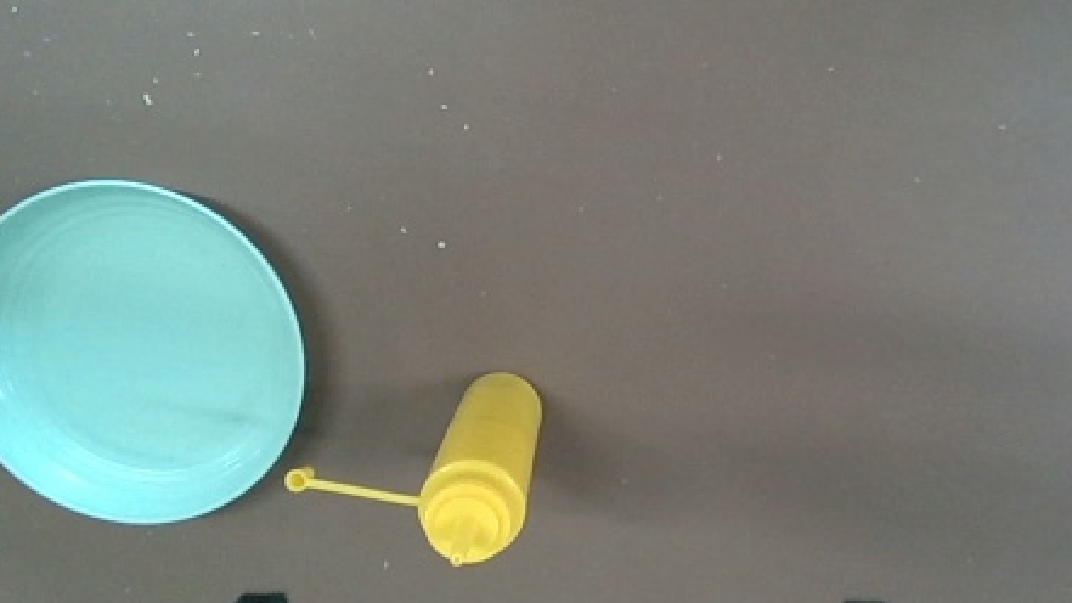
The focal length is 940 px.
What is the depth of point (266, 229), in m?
0.533
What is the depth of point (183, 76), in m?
0.516
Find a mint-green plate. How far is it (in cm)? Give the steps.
Position in the image: (125, 346)
Opposite edges: (125, 183), (125, 521)
Apparent size = 521 - 183 = 338 px
Real size ≈ 19.7 cm
Distance = focal length × real size / apparent size = 940 × 19.7 / 338 = 54.8 cm
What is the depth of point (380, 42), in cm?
51.4
